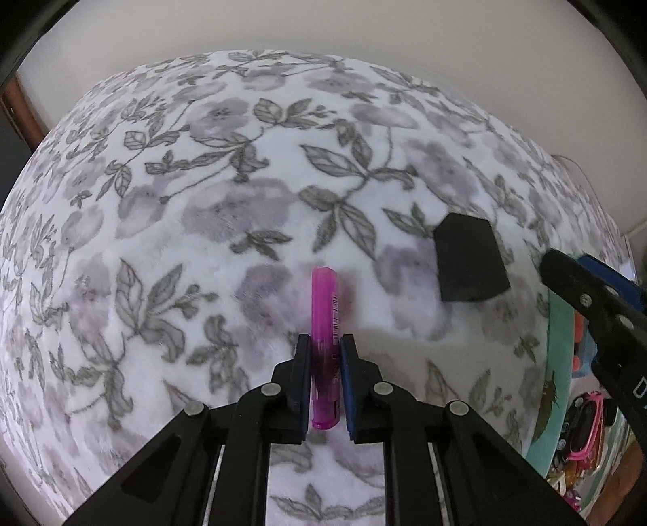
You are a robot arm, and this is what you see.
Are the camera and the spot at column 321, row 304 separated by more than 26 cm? Nope
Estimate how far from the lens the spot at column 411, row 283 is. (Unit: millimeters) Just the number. 147
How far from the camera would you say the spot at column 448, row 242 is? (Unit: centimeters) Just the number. 13.6
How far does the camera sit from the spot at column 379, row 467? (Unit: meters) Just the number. 0.110
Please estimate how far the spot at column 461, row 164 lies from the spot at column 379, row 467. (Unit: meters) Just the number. 0.247
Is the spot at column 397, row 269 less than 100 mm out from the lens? Nope
